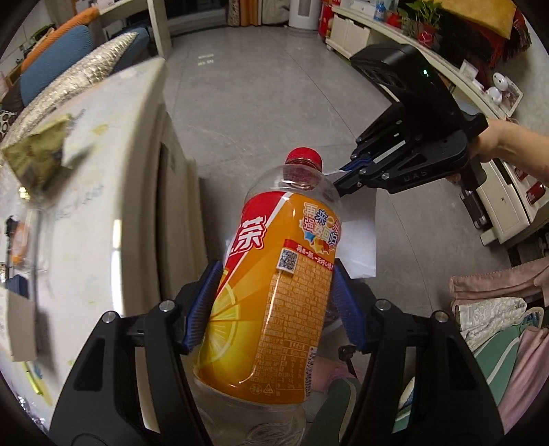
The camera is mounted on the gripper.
Between point x=227, y=334 and point x=117, y=257, which is nearer the lens?
Answer:
Point x=227, y=334
Tell me which of point x=179, y=127 and point x=264, y=317 sits nearer to the lens.
Answer:
Point x=264, y=317
Compute the depth of point x=205, y=144 in camera coordinates.
Answer:
789mm
From the camera's viewpoint, is point x=253, y=316 closer in than point x=330, y=342? Write 1 for yes and 0 for no.
Answer:
1
